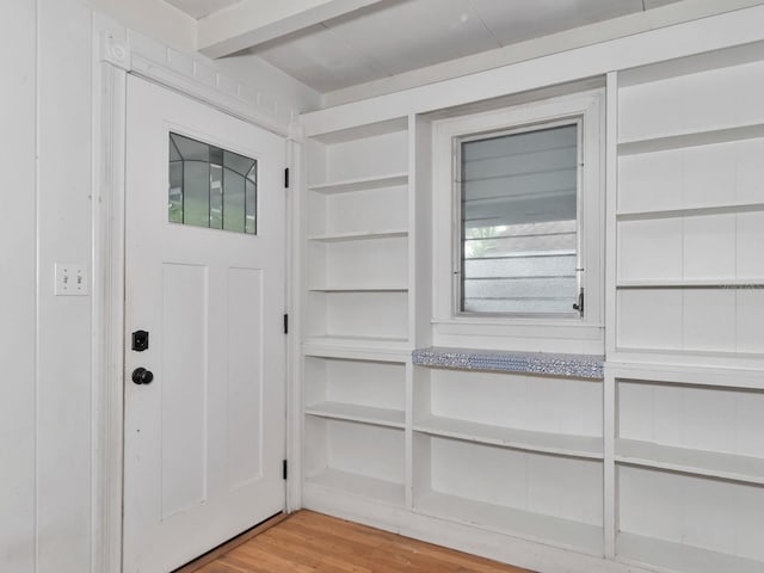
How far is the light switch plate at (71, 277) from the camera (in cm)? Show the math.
Edge pixels: (54, 279), (87, 279)
Physical size ~ 12.8 cm
Apparent size = 87 - 54 = 33 px
Focal length ~ 500 px
Depth = focal length * physical size / apparent size = 500 * 12.8 / 33 = 193.9 cm
